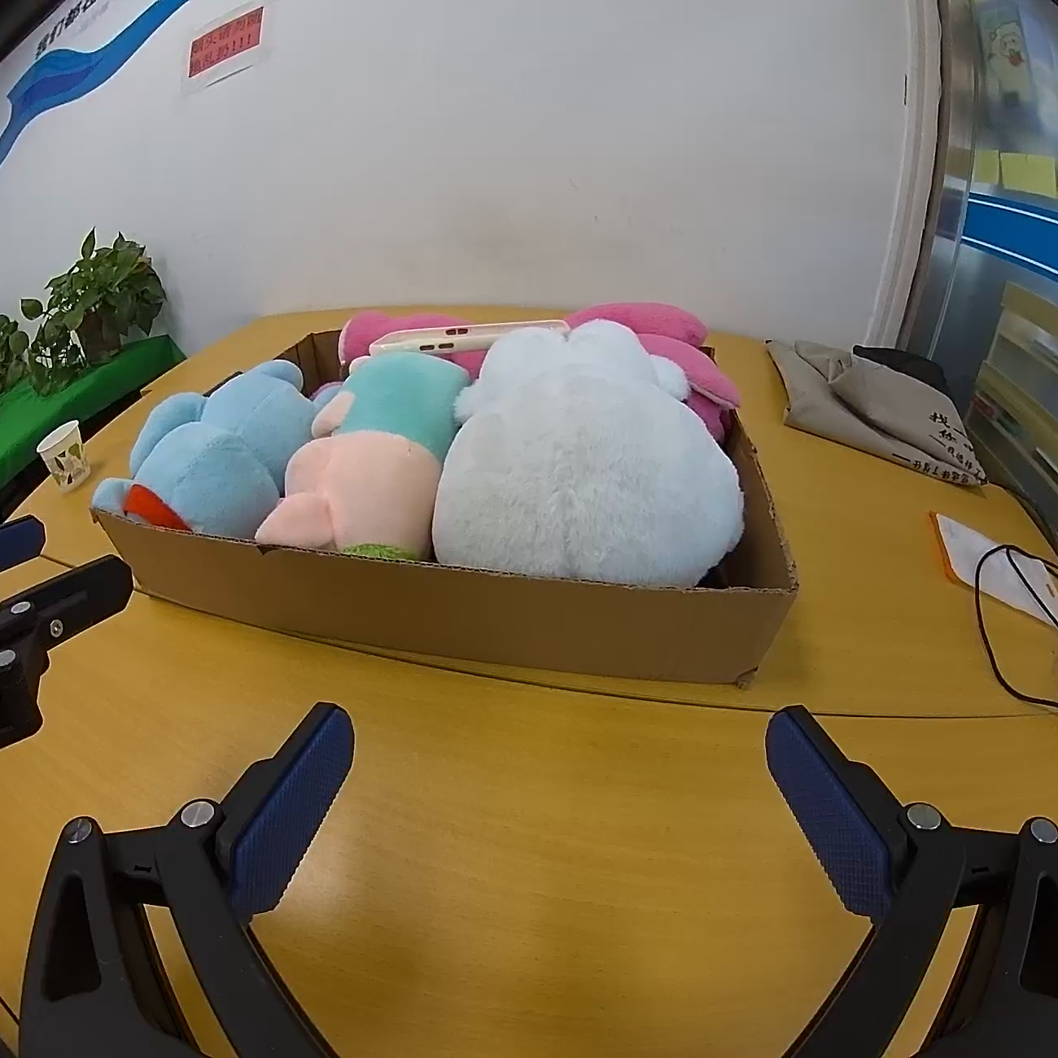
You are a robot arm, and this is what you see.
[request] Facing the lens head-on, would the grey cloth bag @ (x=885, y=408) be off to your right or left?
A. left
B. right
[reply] A.
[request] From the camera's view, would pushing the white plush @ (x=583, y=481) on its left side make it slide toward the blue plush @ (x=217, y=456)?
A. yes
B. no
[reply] B.
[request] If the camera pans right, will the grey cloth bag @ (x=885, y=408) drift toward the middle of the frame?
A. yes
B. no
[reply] A.
